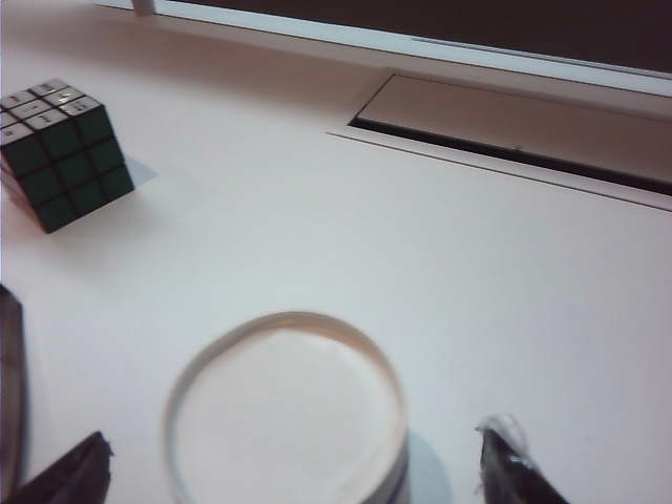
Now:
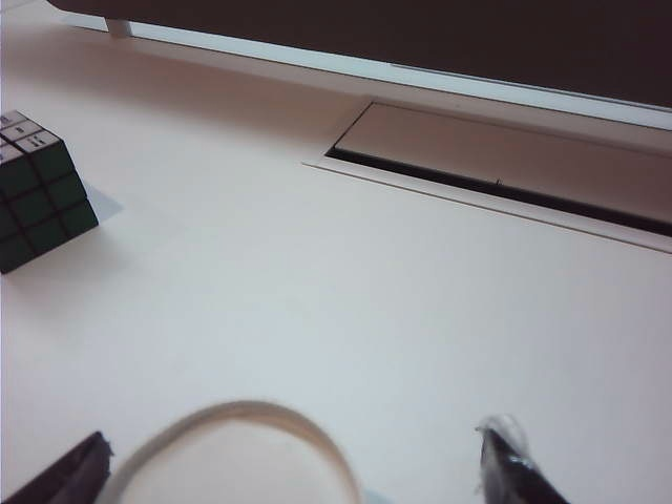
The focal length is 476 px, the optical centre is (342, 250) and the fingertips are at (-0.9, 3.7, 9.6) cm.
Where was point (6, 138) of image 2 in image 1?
[50, 103]
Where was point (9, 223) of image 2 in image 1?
[54, 182]
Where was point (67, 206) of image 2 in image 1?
[107, 169]
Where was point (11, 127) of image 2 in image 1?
[53, 93]
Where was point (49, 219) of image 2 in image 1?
[91, 181]
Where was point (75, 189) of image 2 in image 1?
[114, 153]
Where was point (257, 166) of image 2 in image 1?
[283, 135]
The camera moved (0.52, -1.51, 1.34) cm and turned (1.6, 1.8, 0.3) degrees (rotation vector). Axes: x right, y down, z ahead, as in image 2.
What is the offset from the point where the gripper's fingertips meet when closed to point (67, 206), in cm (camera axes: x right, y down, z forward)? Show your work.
Match in image 1: (107, 169)
Lens distortion: small
Corrected for the turn = (107, 169) rotated by (-1.6, -1.8, -0.3) degrees = (89, 183)
Parallax in y = 183 - 206 = -23 px
Pixels from centre = 183 - 250 = -67 px
Depth = (focal length * move down - pixels from centre * move ahead) / parallax = (476 * (-1.51) - (-67) * 1.34) / (-23) = (-718.76 - (-89.78)) / (-23) = -628.98 / (-23) = 27.3 cm
Right of the camera: about -15.6 cm
Down from the camera: about -2.5 cm
Offset = (right, down, depth) - fingertips = (-15.6, -2.5, 27.3) - (-0.9, 3.7, 9.6) = (-14.7, -6.2, 17.7) cm
Between the fingers? no
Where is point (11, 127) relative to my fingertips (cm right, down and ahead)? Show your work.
Match in image 1: (53, 93)
Lens distortion: small, but the shift is too small to rely on once the turn is undone
Estimated depth: about 26.4 cm
Right of the camera = (x - centre x) * depth / focal length = (11 - 342) * 26.4 / 476 = -18.4 cm
Down from the camera = (y - centre y) * depth / focal length = (127 - 250) * 26.4 / 476 = -6.8 cm
Offset = (right, down, depth) - fingertips = (-18.4, -6.8, 26.4) - (-0.9, 3.7, 9.6) = (-17.5, -10.5, 16.8) cm
Between the fingers? no
